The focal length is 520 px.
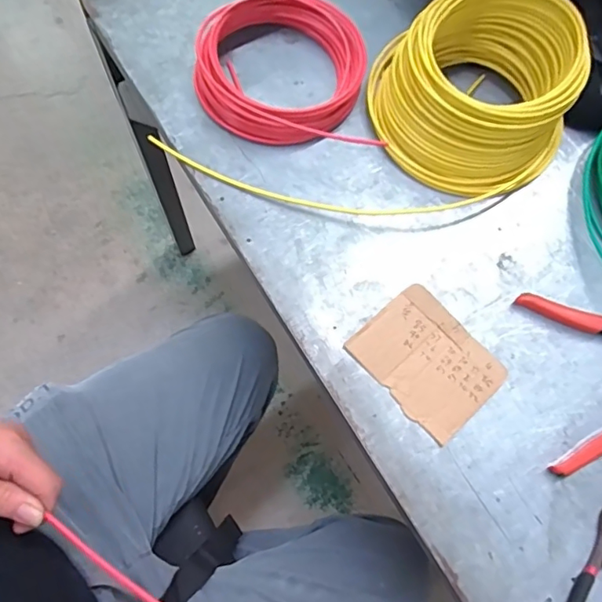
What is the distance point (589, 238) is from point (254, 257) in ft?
1.197

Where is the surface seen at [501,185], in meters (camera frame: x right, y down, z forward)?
(0.218, -0.124, 0.586)

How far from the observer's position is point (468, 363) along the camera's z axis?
512 mm

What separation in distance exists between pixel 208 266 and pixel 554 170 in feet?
2.571

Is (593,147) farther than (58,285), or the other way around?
(58,285)

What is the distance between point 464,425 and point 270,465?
63.8cm

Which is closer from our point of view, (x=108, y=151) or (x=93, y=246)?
(x=93, y=246)

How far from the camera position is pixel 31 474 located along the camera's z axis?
36.4 centimetres

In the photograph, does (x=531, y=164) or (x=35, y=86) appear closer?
(x=531, y=164)

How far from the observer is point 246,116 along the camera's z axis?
562mm

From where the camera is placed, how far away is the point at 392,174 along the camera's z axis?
0.594 metres

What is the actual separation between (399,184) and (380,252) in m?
0.089

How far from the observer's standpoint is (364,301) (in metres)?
0.530

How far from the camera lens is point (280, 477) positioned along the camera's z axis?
1030mm

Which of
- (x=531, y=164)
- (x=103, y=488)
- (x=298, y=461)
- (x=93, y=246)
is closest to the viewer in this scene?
(x=103, y=488)

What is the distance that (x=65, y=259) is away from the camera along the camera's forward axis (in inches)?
46.01

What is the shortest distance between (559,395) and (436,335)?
0.429 feet

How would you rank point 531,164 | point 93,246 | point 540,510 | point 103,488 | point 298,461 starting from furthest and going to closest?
point 93,246, point 298,461, point 531,164, point 103,488, point 540,510

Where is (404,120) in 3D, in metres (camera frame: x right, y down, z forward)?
(0.110, -0.192, 0.577)

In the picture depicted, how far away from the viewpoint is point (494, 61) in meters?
0.636

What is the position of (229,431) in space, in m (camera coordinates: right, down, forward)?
(-0.089, 0.162, 0.628)

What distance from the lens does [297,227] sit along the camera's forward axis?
55.4 cm

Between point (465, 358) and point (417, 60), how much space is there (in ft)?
1.025
